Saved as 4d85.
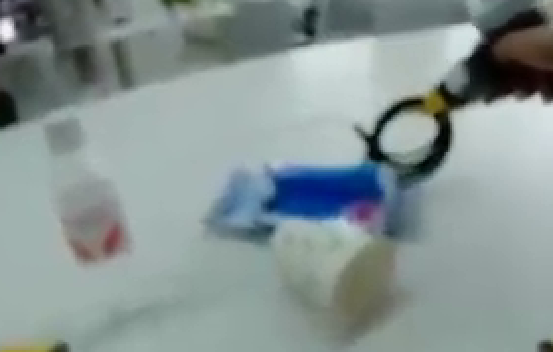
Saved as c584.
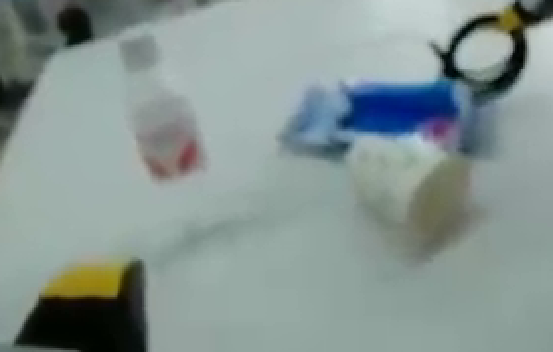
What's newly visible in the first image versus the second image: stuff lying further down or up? up
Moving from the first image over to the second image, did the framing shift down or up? down
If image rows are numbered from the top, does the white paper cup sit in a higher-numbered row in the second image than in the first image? no
